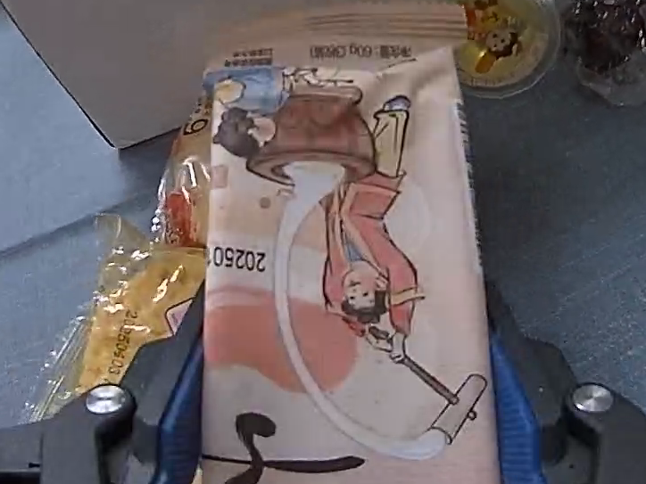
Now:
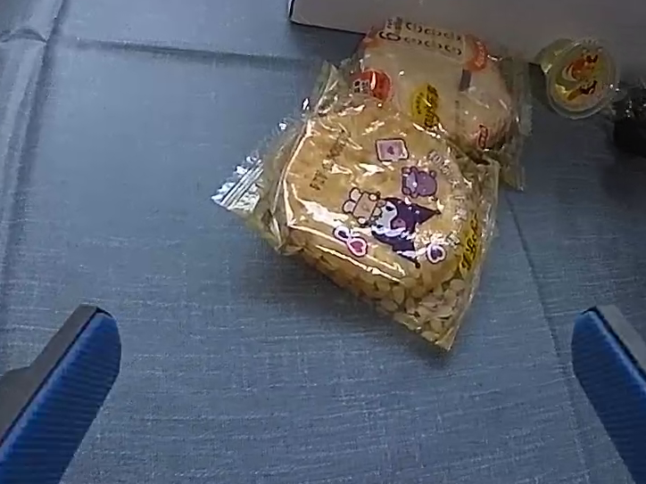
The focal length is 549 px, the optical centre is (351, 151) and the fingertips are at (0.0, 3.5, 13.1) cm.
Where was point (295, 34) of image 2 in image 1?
[130, 162]
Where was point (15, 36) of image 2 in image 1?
out of view
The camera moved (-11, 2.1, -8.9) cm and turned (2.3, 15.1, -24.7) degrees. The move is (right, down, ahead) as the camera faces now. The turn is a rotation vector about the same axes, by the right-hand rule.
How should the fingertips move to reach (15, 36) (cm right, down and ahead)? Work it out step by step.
Same point in image 1: out of view, so can't triangulate
Depth by eye ≈ 21.8 cm
Right of the camera ≈ -15.7 cm
Down from the camera ≈ -5.4 cm
Offset = (right, down, depth) − fingertips = (-15.7, -5.4, 21.8) − (0.0, 3.5, 13.1) = (-15.7, -8.9, 8.7) cm
Between the fingers? no
